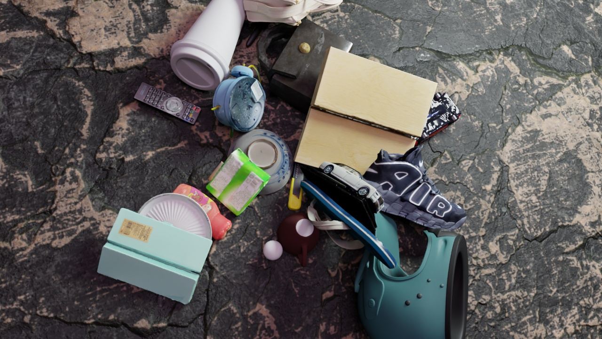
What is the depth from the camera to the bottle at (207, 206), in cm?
87.3
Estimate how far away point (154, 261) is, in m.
0.792
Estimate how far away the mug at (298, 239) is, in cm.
87.3
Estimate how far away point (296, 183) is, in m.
0.943
